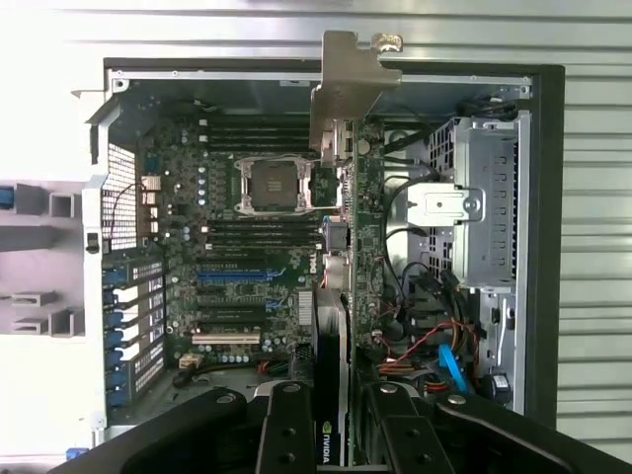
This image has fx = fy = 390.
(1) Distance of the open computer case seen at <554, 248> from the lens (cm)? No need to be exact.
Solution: 37 cm
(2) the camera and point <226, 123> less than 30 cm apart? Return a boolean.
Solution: false
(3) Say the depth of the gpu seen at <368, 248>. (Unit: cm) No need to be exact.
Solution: 51 cm
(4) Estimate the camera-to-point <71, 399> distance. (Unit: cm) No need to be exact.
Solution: 53 cm
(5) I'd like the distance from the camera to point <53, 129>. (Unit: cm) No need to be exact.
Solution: 51 cm
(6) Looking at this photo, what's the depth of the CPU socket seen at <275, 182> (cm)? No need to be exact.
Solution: 50 cm
